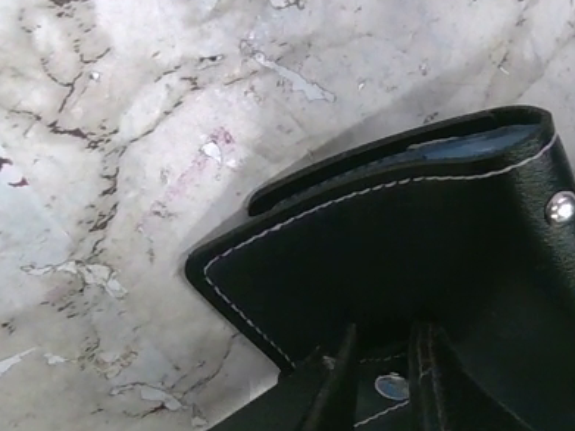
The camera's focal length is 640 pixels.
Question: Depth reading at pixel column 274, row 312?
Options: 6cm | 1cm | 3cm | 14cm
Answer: 14cm

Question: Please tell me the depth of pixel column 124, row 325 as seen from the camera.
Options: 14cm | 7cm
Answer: 14cm

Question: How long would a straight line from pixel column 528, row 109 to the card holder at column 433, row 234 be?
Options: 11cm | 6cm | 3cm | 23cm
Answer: 3cm

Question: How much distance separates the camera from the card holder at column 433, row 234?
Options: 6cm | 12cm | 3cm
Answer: 12cm

